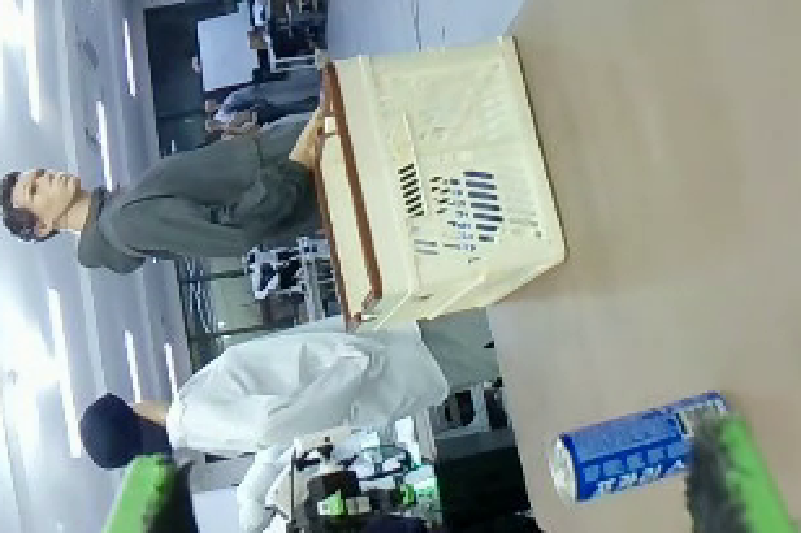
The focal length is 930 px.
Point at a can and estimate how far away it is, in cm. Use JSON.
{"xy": [643, 453], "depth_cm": 62.7}
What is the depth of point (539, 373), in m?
1.132
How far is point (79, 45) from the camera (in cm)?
485.5
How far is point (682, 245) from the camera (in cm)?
69.1
